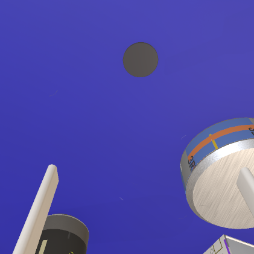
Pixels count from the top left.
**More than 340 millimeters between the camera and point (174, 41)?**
no

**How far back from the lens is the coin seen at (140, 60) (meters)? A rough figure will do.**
0.17

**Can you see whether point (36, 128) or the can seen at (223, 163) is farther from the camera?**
point (36, 128)

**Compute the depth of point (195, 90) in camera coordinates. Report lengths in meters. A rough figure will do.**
0.18

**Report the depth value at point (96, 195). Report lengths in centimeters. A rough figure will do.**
24

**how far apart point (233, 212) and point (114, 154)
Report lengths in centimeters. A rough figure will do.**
10

